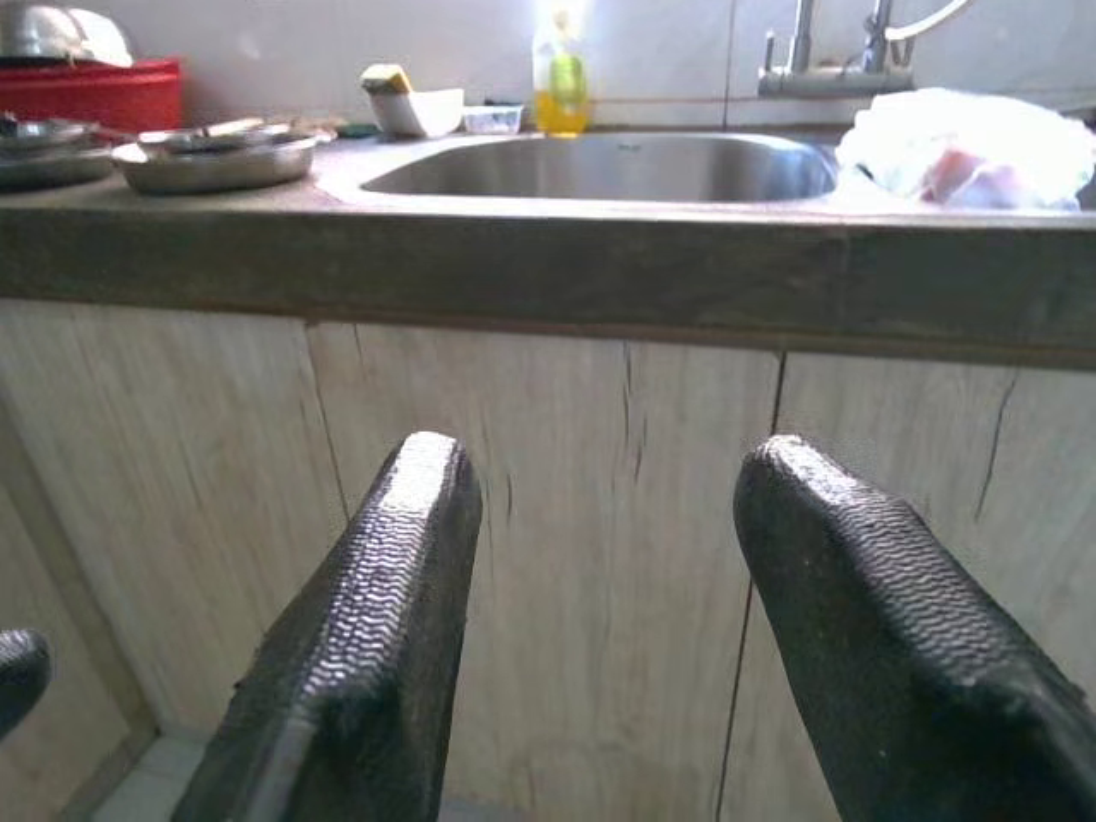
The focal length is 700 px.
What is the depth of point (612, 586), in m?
0.628
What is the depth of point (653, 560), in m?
0.601
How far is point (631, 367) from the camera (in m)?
0.515
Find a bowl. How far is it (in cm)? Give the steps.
Position in the image: (420, 112)
Edges: (376, 116), (463, 111)
Size in the image = sqrt((463 - 376)^2 + (116 - 111)^2) = 87 px
Real size ≈ 11.5 cm
Distance from the camera = focal length * real size / size in the image = 700 * 11.5 / 87 = 92.5 cm
